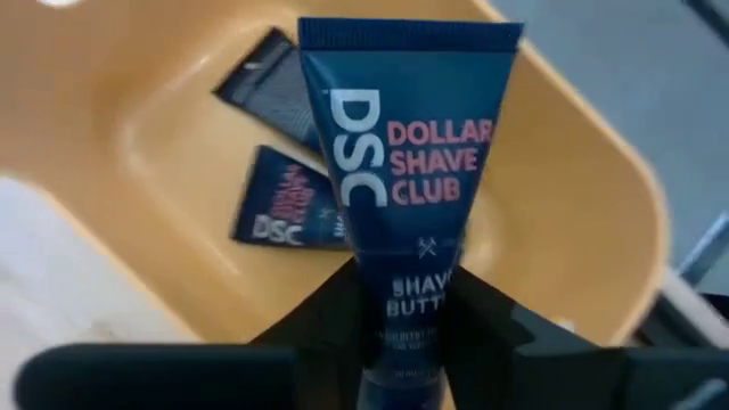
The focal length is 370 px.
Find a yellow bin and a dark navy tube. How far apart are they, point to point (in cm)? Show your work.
Yellow bin: pixel (122, 138), depth: about 16.7 cm
Dark navy tube: pixel (289, 216), depth: about 16.3 cm
Offset in the image plane: about 8.5 cm
Depth offset = 16.7 - 16.3 = 0.4 cm
Distance = sqrt(offset in the image plane^2 + depth offset^2) = sqrt(8.5^2 + 0.4^2) = 8.5 cm
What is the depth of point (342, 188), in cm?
7.2
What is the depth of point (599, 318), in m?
0.119
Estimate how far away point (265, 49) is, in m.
0.175
